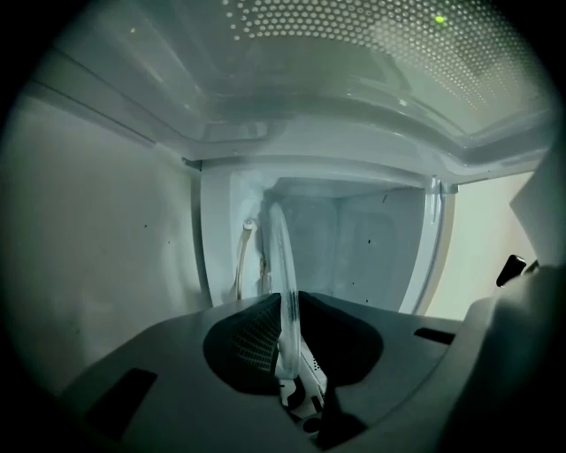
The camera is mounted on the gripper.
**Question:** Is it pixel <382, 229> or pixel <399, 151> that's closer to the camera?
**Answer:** Pixel <399, 151>.

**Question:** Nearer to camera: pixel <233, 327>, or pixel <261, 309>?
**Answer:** Pixel <233, 327>.

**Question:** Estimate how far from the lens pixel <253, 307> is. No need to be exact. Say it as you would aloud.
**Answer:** Seven centimetres.

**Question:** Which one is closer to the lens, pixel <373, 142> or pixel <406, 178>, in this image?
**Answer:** Pixel <373, 142>.

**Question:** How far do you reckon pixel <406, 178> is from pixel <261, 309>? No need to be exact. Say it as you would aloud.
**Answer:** Fifteen centimetres.

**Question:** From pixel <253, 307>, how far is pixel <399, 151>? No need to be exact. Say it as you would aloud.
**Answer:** Thirteen centimetres.

